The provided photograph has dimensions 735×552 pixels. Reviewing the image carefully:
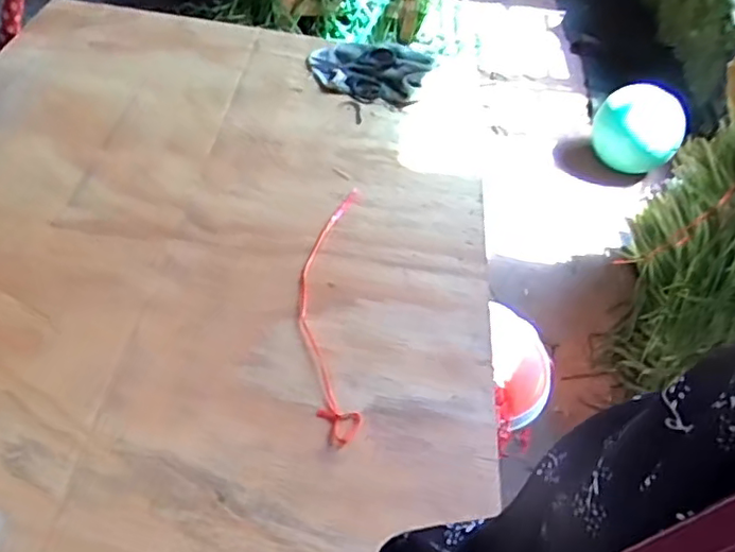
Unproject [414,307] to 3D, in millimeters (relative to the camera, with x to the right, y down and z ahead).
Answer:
(44, 30, 613)

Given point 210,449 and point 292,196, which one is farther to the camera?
point 292,196

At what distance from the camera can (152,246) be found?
62.2 centimetres

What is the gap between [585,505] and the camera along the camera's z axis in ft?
0.849

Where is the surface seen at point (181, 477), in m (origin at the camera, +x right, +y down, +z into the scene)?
(-0.134, 0.145, 0.468)

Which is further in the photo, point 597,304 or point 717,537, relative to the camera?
point 597,304

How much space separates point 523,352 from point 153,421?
767 millimetres

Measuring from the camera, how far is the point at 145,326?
555 millimetres

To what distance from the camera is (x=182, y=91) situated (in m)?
0.809

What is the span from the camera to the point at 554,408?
1.208 metres

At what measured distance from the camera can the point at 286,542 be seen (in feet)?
1.459

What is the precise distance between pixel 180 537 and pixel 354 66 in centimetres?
64.4

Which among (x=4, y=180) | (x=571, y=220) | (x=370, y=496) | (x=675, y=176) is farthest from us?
(x=571, y=220)

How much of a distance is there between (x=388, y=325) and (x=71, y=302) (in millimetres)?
281

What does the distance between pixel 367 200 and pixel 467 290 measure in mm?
158

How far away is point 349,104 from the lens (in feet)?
2.779

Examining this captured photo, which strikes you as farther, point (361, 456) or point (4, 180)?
point (4, 180)

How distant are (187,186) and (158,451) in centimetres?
30.9

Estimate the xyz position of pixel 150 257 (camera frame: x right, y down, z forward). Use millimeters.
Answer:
(-206, -18, 614)

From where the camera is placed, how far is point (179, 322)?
0.562 meters

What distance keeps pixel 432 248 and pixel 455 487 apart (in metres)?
0.263

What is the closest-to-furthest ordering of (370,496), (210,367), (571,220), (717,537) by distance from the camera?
(717,537) → (370,496) → (210,367) → (571,220)

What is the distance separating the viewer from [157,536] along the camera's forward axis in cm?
43.7
